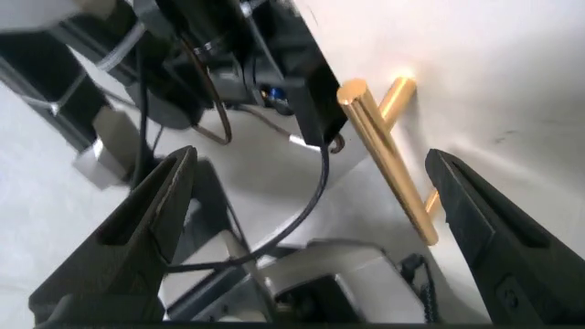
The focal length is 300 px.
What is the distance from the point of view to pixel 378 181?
0.899 m

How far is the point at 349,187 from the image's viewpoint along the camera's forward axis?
942 mm

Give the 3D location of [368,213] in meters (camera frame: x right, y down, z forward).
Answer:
(0.219, 0.143, 0.867)

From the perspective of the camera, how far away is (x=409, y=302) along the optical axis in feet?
1.607

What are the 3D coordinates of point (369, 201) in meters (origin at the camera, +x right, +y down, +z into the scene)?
(0.226, 0.111, 0.882)

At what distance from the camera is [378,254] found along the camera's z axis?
556mm

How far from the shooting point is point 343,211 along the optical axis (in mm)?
915

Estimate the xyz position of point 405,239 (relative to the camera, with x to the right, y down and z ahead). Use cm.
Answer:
(29.1, 19.7, 77.5)

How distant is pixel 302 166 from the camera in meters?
0.878

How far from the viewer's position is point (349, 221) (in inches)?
34.96

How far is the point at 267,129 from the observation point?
30.46 inches

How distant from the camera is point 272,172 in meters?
0.857
